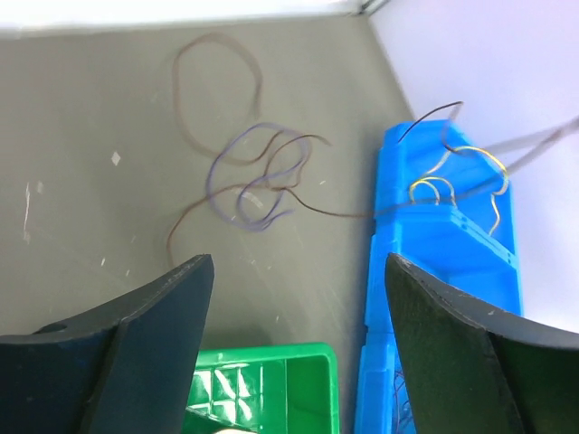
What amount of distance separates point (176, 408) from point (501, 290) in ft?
1.83

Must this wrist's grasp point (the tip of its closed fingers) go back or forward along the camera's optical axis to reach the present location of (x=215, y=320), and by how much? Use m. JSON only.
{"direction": "forward", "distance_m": 0.181}

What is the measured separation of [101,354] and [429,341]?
0.08 metres

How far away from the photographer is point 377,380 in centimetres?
38.7

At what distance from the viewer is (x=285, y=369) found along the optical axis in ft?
1.19

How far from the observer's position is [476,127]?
659mm

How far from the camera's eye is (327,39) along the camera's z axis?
1.809 ft

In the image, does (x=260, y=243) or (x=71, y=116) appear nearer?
(x=71, y=116)

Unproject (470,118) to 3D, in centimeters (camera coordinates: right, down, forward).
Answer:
(33.2, -18.5, 65.8)

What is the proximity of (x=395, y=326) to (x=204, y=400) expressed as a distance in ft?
0.79

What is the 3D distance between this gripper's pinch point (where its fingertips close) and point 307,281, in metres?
0.27

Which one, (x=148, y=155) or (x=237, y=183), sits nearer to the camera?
(x=148, y=155)

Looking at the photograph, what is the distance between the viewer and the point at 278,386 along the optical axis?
1.154 feet

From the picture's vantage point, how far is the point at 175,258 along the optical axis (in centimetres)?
31.9

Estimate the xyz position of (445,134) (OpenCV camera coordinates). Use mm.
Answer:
(222, -122, 516)

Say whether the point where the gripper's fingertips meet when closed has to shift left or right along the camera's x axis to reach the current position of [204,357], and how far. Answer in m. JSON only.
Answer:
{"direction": "left", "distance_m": 0.066}

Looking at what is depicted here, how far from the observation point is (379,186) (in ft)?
1.68

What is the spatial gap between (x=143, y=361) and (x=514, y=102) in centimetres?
70.9

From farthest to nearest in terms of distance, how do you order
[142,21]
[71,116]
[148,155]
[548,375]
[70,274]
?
1. [142,21]
2. [148,155]
3. [71,116]
4. [70,274]
5. [548,375]

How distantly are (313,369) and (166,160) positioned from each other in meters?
0.24

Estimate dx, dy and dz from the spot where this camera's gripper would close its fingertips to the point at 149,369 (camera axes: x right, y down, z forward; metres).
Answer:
(-0.037, 0.019, -0.061)

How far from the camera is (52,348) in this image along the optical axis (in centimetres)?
5.4

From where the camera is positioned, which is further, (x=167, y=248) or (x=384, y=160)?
(x=384, y=160)

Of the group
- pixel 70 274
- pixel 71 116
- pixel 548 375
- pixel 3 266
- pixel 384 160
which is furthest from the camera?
pixel 384 160

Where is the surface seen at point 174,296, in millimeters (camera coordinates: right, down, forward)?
(-36, 23, 105)

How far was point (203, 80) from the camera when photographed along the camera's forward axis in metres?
0.38

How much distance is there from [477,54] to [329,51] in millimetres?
273
